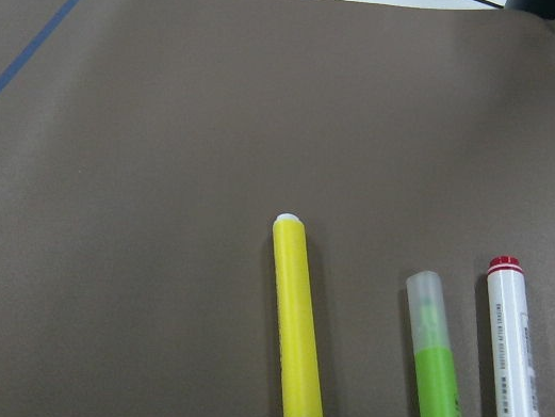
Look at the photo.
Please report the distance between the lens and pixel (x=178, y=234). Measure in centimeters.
About 25.5 centimeters
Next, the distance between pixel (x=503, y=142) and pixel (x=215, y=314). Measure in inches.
About 7.6 inches
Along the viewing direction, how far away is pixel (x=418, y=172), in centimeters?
About 27.5 centimeters
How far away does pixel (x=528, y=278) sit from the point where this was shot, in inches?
About 9.1 inches
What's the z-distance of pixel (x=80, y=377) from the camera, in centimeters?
About 21.2 centimeters
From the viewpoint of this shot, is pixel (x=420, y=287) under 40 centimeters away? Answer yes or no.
Yes
